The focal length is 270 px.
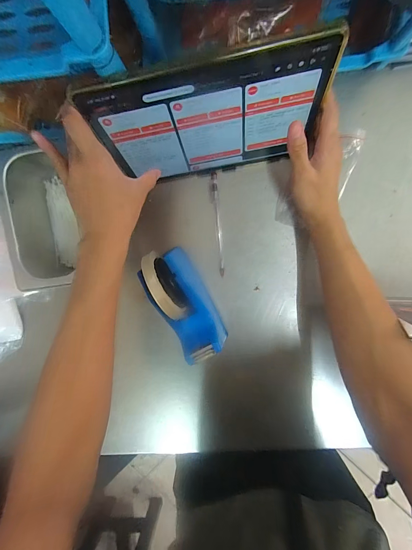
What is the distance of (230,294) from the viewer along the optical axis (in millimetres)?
429

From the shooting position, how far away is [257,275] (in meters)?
0.42

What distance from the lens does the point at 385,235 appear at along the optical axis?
0.40 m

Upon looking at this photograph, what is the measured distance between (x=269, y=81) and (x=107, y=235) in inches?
8.81

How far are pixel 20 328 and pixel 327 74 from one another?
0.55 meters

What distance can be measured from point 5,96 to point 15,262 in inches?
8.44

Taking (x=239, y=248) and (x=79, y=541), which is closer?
(x=239, y=248)

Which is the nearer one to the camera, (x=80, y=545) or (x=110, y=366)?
(x=110, y=366)

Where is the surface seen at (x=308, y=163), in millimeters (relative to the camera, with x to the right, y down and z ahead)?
(119, -129, 320)

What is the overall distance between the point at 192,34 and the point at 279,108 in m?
0.18

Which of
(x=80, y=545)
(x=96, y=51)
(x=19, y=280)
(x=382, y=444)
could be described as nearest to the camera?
(x=96, y=51)

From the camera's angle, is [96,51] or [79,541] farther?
[79,541]

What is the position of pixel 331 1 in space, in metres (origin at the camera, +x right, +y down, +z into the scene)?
(0.163, -0.354, 0.356)

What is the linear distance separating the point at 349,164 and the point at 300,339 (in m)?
0.26

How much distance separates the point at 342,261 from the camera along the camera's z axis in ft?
1.05

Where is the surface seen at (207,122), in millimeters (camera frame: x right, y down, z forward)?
(2, -172, 311)

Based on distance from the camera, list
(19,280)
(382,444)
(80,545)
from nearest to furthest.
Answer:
(382,444)
(19,280)
(80,545)

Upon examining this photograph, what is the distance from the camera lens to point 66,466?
0.25 meters

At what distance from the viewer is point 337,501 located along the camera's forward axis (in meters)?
0.43

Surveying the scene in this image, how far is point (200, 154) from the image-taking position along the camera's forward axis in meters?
0.36

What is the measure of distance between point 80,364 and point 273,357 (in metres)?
0.28

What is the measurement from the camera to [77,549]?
1253 mm

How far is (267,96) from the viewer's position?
286 millimetres
